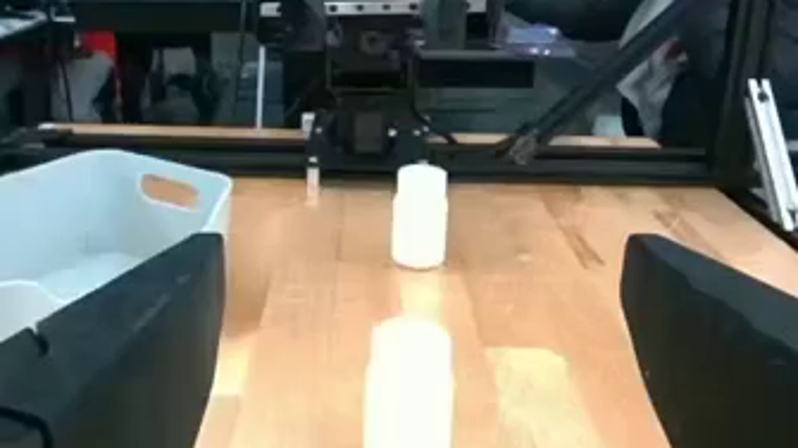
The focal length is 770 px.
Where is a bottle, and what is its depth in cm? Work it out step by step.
Position in the image: (408, 377)
Endpoints: (365, 405), (451, 405)
Size in pixels = 451 − 365 = 86 px
Physical size ≈ 3.8 cm
Depth = focal length × physical size ÷ size in pixels = 770 × 3.8 ÷ 86 = 34.0 cm
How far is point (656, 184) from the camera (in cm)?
76.4
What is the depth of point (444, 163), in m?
0.761
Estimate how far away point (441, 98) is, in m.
1.152
